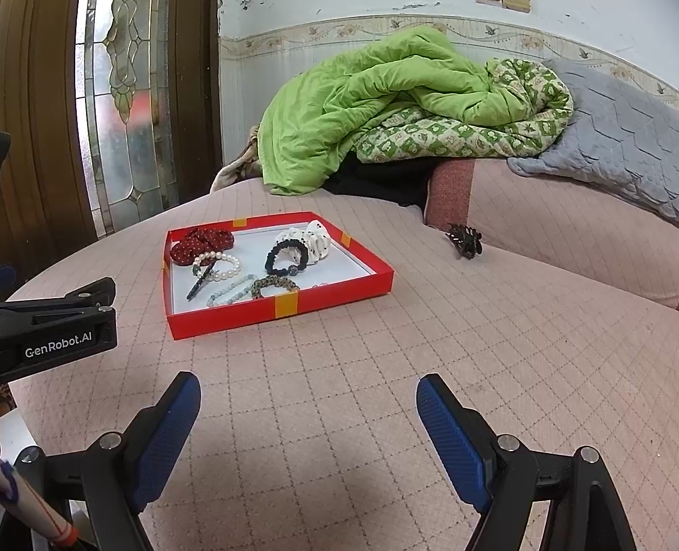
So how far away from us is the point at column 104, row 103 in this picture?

0.673 m

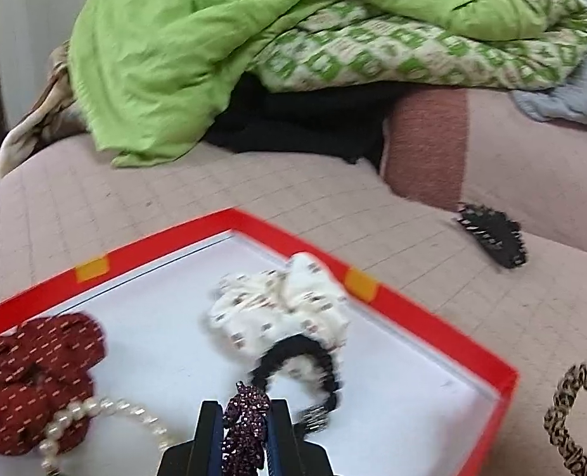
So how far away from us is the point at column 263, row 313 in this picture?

0.209 m

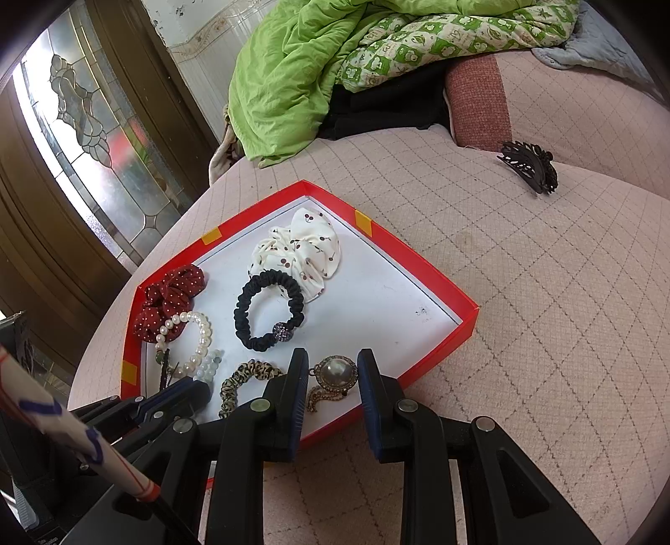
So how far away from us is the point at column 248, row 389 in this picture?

0.162 m

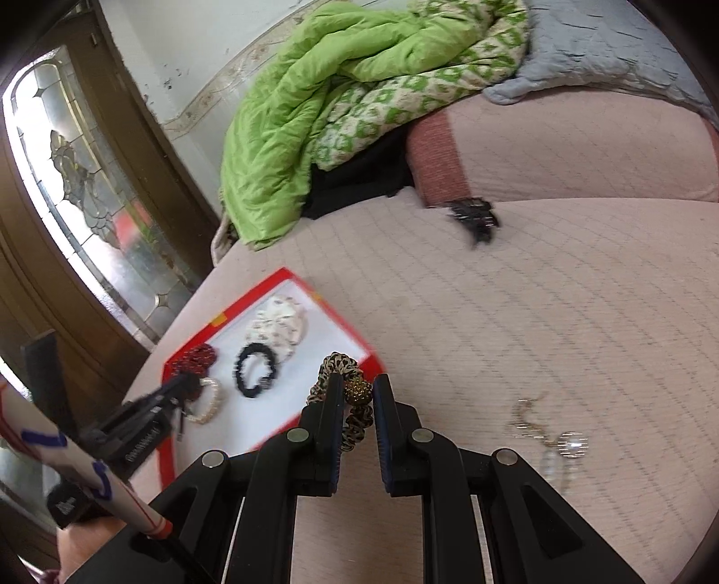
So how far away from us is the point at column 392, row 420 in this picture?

0.082 m

